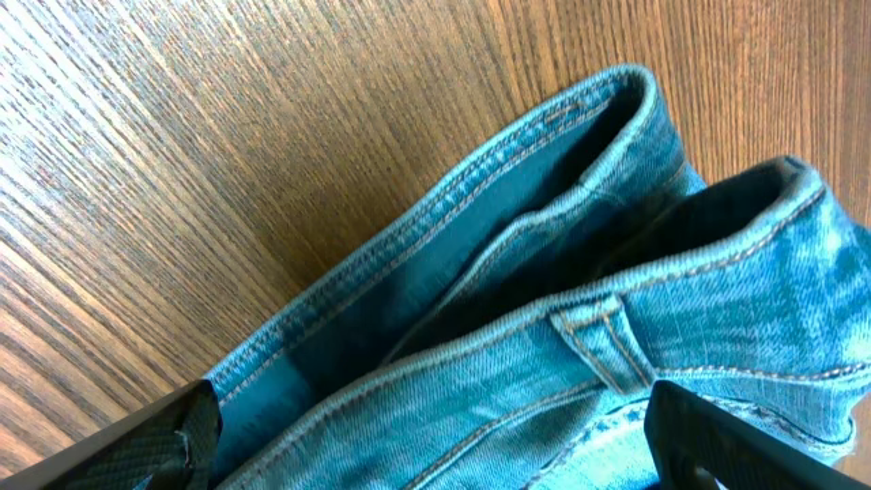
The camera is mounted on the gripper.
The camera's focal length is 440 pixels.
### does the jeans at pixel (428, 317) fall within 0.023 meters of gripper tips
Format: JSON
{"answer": false}

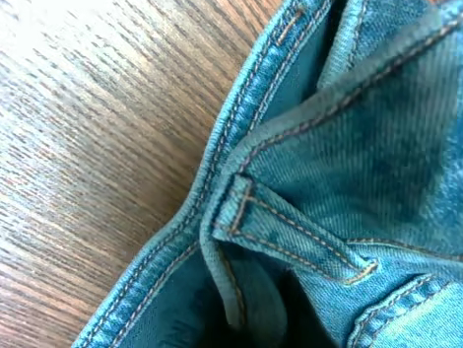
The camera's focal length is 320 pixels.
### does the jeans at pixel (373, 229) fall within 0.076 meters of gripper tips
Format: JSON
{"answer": true}

